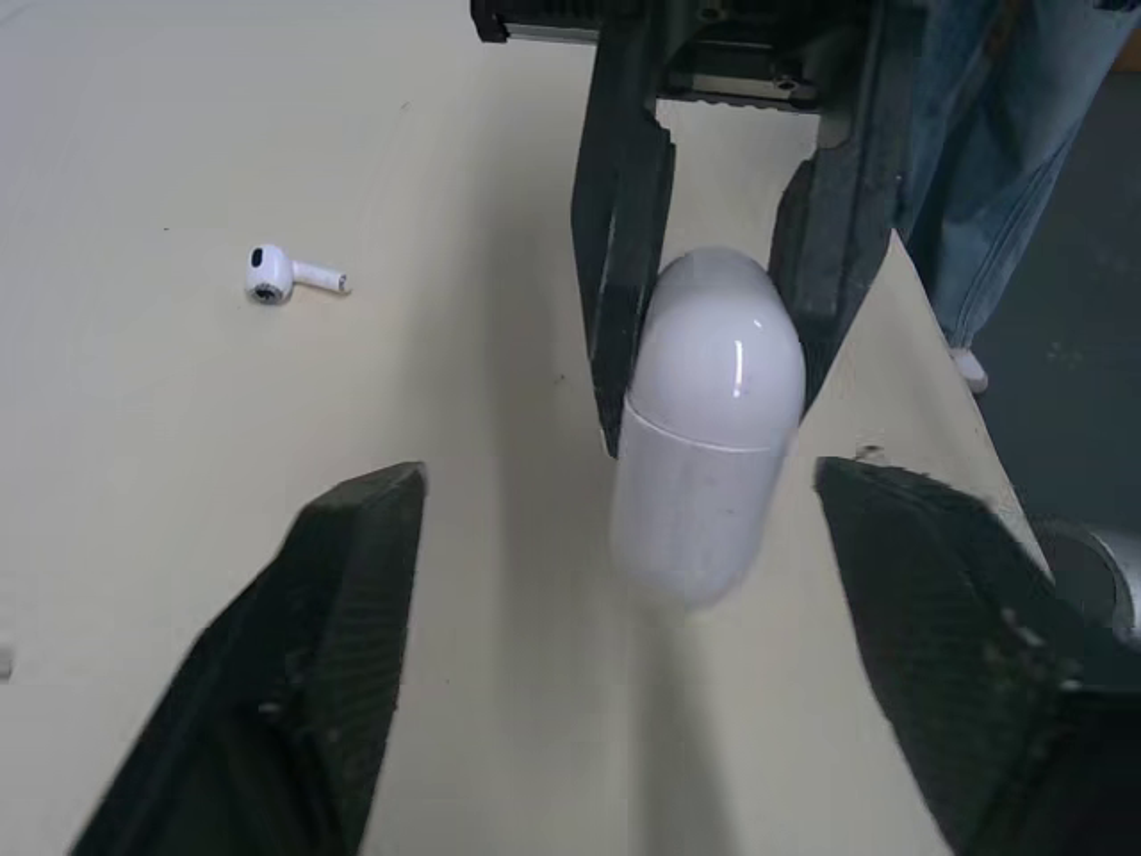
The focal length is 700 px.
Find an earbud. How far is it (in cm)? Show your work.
Pixel: (271, 275)
Edge pixels: (246, 274), (344, 274)
Size in pixels = 344 − 246 = 98 px
Physical size ≈ 2.7 cm
Distance from the camera = focal length × physical size ÷ size in pixels = 700 × 2.7 ÷ 98 = 19.3 cm
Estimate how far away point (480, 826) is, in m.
0.118
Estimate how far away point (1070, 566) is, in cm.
30.5
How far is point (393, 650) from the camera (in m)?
0.079
